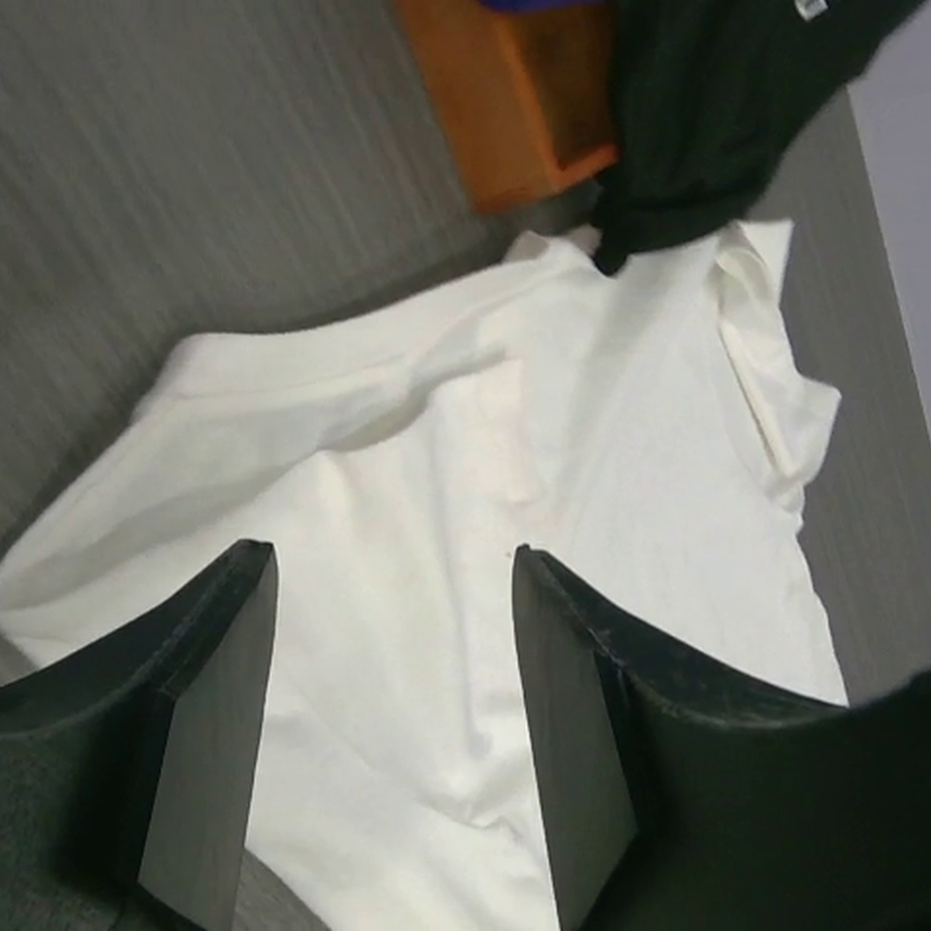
lateral correction for the black t-shirt at pixel (716, 78) (m; positive means right): +0.14
